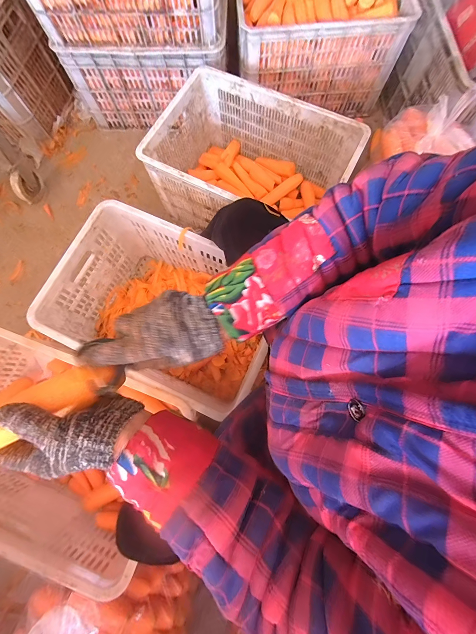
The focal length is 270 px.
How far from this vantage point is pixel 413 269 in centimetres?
16.2

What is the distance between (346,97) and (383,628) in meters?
1.317

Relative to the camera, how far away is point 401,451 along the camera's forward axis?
0.510 feet

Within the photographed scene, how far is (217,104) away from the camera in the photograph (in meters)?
0.853

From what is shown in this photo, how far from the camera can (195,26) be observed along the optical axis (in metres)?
0.748

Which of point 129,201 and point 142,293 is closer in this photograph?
point 142,293

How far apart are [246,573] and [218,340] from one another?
198mm

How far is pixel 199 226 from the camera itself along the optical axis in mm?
914

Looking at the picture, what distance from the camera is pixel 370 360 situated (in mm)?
199

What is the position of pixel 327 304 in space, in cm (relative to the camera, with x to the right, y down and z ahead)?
(7.4, -1.0, 22.3)

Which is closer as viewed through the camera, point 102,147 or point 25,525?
point 25,525

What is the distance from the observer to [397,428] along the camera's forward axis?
0.159 metres

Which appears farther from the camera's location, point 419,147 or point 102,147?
point 102,147

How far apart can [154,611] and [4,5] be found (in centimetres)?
162.7

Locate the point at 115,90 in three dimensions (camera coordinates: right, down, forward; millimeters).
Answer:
(-413, -766, 918)

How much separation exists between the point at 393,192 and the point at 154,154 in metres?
0.727

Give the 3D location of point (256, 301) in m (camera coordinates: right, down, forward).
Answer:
(0.019, -0.016, 0.284)

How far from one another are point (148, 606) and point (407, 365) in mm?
694

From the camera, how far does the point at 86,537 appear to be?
60.9cm

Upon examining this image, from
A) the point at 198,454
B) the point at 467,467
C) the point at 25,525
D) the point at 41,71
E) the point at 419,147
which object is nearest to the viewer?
the point at 467,467

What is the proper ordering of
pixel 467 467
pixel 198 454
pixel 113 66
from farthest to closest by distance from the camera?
pixel 113 66 → pixel 198 454 → pixel 467 467

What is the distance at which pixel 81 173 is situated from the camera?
103.1 cm

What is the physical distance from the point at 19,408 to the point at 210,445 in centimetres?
17.3
